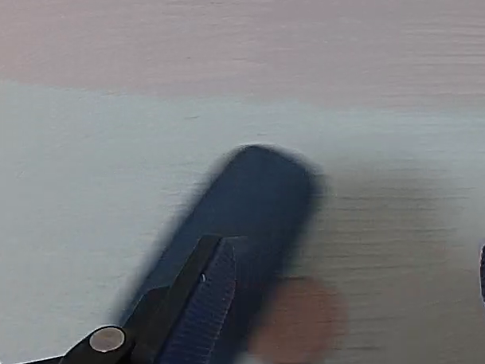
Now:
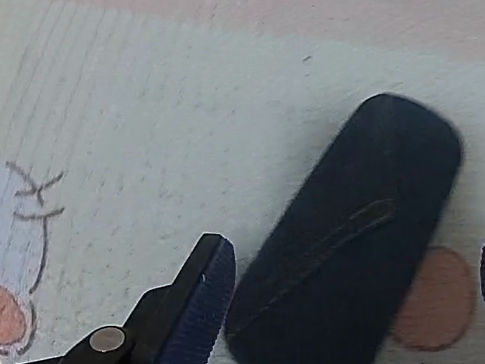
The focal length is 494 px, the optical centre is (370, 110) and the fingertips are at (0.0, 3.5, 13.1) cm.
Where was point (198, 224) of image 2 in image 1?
[101, 264]
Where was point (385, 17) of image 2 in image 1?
[264, 74]
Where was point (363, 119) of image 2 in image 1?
[233, 169]
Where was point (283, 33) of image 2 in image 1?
[171, 96]
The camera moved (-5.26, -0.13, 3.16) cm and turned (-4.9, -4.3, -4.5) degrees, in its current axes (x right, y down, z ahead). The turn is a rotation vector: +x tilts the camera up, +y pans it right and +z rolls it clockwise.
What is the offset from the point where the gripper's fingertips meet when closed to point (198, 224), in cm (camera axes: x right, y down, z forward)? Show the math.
Match in image 1: (101, 264)
Lens distortion: too large to triangulate
Depth by eye: about 20.2 cm
Right of the camera: about -7.5 cm
Down from the camera: about 4.9 cm
Offset = (right, down, depth) - fingertips = (-7.5, 4.9, 20.2) - (0.0, 3.5, 13.1) = (-7.5, 1.4, 7.1) cm
Between the fingers? no
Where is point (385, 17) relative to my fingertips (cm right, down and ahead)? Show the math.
Match in image 1: (264, 74)
Lens distortion: small
Without the rotation = (264, 74) rotated by (4.9, 4.3, 4.5) degrees = (306, 25)
Disparity in x = 306 - 385 = -79 px
Pixels from centre = 306 - 370 = -64 px
Depth = (focal length * move right - pixels from centre * move ahead) / disparity = (494 * (-5.26) - (-64) * 3.16) / (-79) = (-2598.44 - (-202.24)) / (-79) = -2396.2 / (-79) = 30.3 cm
Right of the camera = (x - centre x) * depth / focal length = (385 - 370) * 30.3 / 494 = 0.9 cm
Down from the camera = (y - centre y) * depth / focal length = (17 - 110) * 30.3 / 494 = -5.7 cm
Offset = (right, down, depth) - fingertips = (0.9, -5.7, 30.3) - (0.0, 3.5, 13.1) = (0.9, -9.2, 17.2) cm
Between the fingers? no
